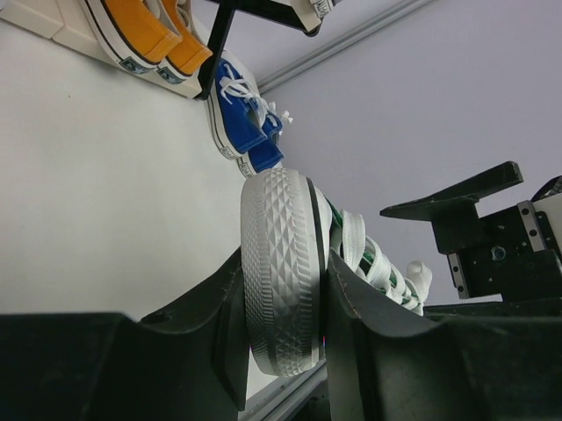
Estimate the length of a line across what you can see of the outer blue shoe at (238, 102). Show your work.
Real size ≈ 10.2 cm
Opposite edges: (210, 124), (255, 90)
Apparent size = sqrt((255 - 210)^2 + (124 - 90)^2) = 56 px
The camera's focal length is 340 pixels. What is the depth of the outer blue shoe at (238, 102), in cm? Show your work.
Depth = focal length * real size / apparent size = 340 * 10.2 / 56 = 61.9 cm
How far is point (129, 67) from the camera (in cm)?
36.8
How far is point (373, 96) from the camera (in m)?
0.857
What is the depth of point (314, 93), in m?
0.919
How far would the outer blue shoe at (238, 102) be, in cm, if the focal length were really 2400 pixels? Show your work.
Depth = focal length * real size / apparent size = 2400 * 10.2 / 56 = 437.1 cm
